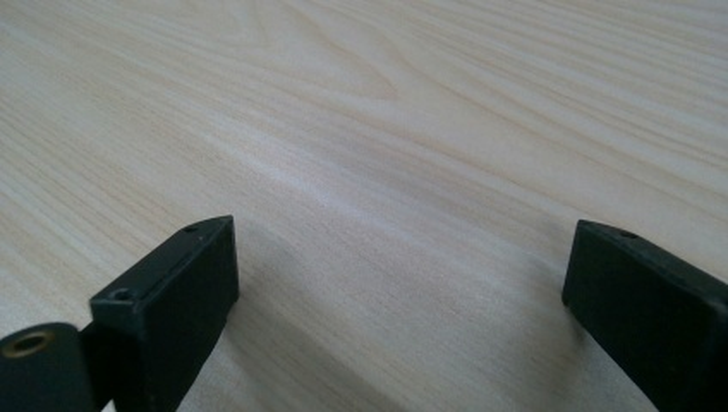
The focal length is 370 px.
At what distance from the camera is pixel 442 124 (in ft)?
0.42

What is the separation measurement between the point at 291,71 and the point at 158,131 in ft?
0.17

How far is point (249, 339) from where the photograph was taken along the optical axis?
0.317 ft

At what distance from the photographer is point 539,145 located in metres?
0.12

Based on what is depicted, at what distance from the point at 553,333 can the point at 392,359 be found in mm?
43

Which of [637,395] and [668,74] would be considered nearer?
[637,395]

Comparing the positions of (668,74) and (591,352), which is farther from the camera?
(668,74)

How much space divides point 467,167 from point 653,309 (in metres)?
0.07

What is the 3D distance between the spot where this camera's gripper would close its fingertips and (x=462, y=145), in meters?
0.04

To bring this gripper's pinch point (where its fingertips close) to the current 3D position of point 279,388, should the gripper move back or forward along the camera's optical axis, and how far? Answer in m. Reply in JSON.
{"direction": "back", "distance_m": 0.021}

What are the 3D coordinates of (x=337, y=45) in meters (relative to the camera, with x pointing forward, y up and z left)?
(0.148, 0.064, 0.010)

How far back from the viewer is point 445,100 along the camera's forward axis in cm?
13.5

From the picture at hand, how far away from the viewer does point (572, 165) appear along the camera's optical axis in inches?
4.78

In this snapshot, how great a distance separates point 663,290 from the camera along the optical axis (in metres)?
0.06

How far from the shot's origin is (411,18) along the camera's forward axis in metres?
0.16

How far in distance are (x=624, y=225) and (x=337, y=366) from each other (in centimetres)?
9.3

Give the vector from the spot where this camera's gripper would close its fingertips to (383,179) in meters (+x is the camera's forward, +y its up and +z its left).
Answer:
(0.007, 0.015, 0.002)

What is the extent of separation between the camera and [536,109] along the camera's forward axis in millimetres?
133

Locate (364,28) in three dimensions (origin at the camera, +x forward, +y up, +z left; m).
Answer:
(0.153, 0.073, -0.001)

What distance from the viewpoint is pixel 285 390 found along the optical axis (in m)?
0.09

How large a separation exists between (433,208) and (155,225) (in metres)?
0.08

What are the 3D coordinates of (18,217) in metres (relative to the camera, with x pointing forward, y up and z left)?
(0.113, -0.003, 0.105)

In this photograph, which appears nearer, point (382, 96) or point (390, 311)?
point (390, 311)

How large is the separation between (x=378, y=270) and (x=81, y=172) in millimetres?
101

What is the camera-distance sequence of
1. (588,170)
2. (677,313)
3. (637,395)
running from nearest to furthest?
(677,313), (637,395), (588,170)

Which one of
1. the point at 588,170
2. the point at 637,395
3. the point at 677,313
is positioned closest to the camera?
the point at 677,313

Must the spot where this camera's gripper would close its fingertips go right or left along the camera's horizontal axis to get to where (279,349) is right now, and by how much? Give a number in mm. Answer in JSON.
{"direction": "left", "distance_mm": 30}
